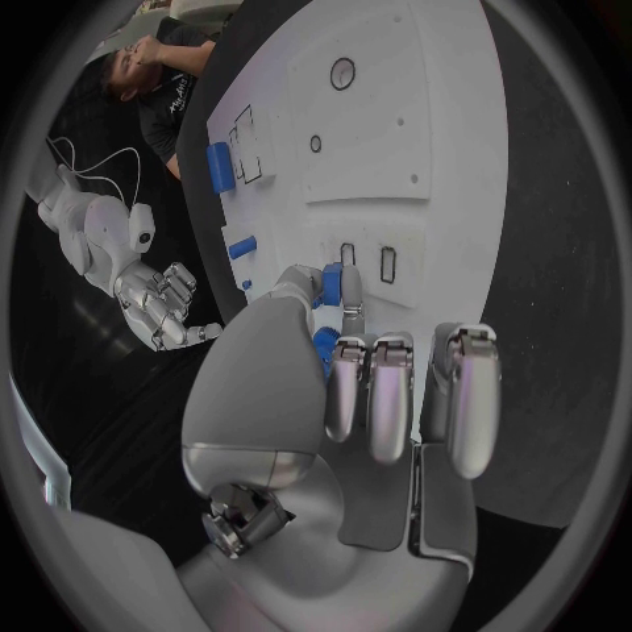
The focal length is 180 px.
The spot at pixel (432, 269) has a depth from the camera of 11 centimeters.
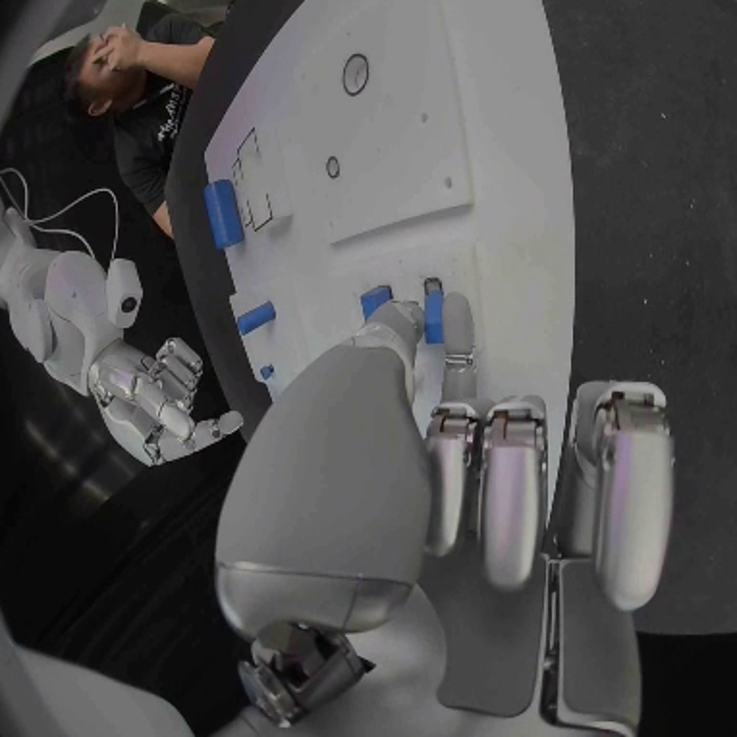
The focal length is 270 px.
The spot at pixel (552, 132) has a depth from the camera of 8 centimeters.
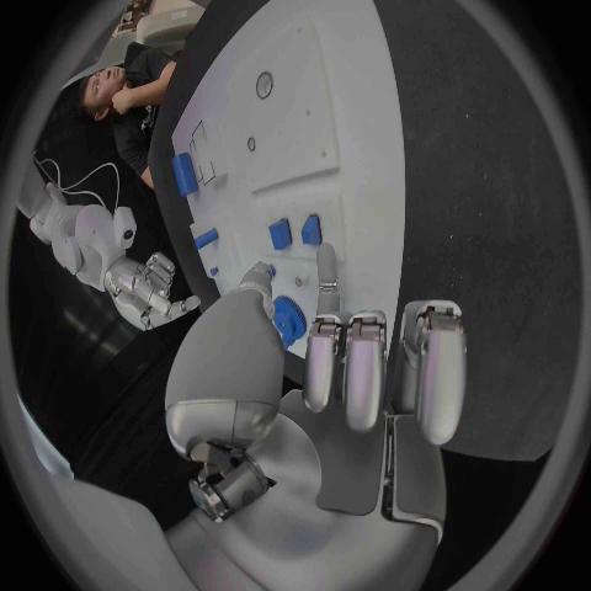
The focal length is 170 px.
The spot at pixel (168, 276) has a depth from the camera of 23 centimeters.
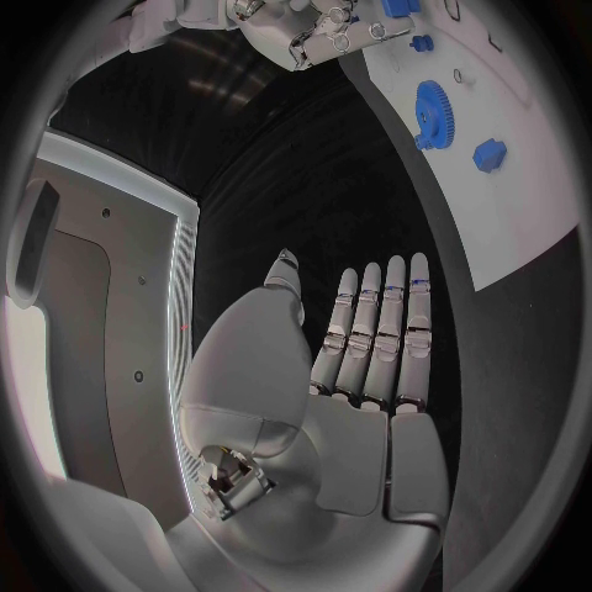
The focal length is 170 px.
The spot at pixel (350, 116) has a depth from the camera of 64 centimeters.
